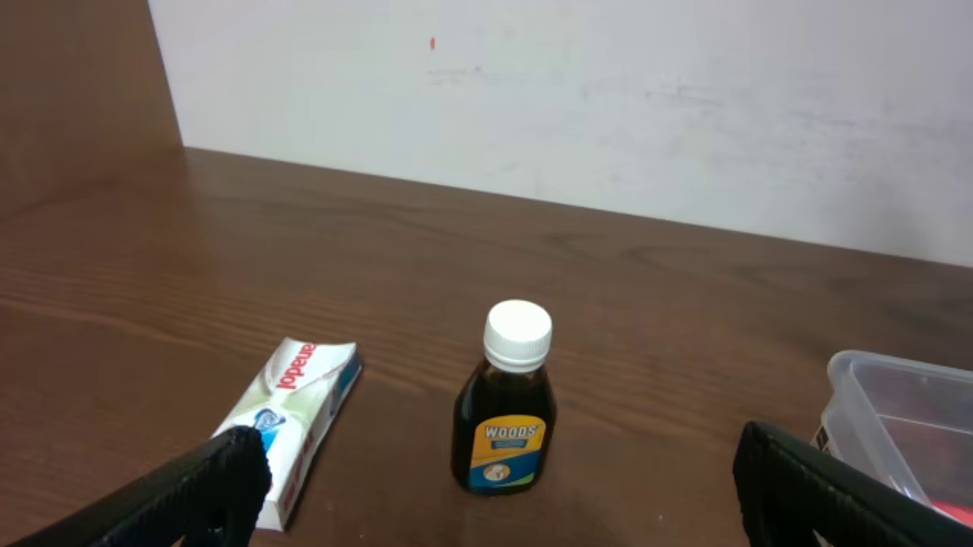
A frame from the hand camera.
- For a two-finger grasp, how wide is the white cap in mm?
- 28 millimetres
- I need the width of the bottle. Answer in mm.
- 45 millimetres
